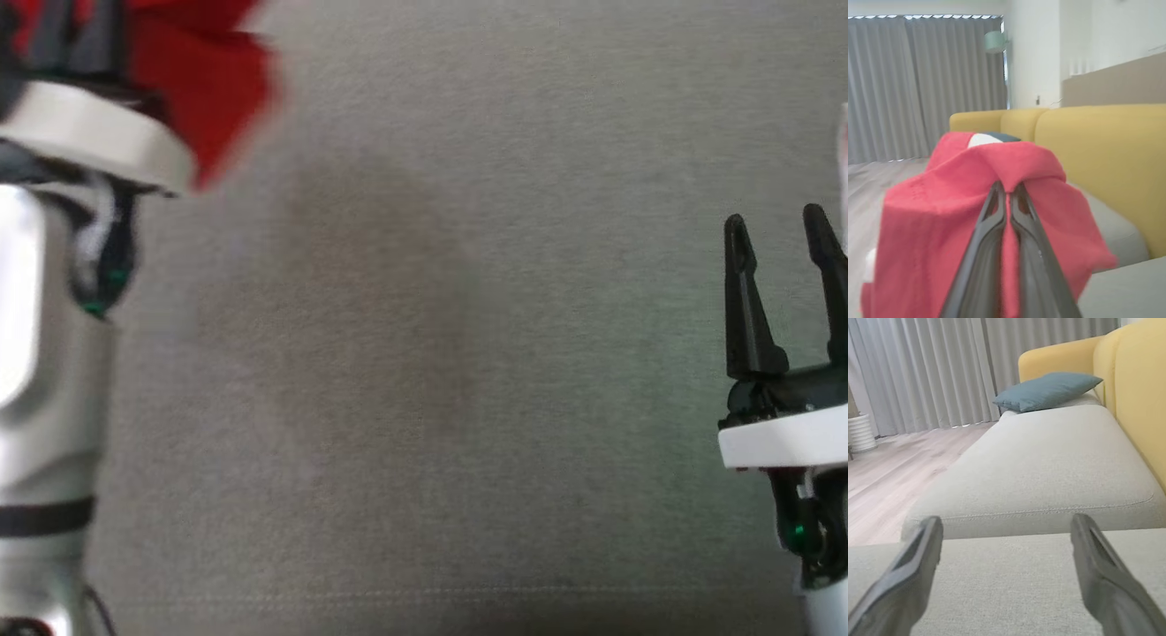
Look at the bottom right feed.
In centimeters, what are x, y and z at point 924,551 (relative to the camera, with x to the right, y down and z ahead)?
(-2.3, 2.1, 8.9)

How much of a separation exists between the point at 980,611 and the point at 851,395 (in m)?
3.663

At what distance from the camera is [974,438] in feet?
10.039

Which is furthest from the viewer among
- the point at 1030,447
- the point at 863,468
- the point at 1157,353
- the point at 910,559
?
the point at 863,468

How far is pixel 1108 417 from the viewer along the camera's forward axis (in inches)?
49.03

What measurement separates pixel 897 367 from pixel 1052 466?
3.697 m

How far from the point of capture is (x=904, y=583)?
7.8 centimetres

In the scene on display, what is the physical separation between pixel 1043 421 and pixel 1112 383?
50.5 centimetres

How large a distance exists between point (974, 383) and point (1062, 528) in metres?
3.449

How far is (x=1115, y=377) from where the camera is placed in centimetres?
145.6

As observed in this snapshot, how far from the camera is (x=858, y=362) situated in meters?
3.943

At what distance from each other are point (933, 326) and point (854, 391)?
3.855 ft

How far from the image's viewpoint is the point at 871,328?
378.1cm

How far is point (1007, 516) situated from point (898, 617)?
0.545 m

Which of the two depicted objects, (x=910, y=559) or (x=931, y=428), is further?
(x=931, y=428)

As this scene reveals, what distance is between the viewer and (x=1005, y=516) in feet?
2.019

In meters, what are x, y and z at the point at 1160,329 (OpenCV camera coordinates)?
(0.343, -0.329, 0.734)

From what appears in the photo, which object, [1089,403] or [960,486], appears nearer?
[960,486]

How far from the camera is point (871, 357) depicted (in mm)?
3898

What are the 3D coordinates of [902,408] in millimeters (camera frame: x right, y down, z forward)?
(-1308, -858, 4049)

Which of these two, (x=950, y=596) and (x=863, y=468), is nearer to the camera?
(x=950, y=596)

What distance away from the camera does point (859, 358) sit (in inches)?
154.41

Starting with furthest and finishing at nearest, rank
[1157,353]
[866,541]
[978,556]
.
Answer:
[866,541], [1157,353], [978,556]
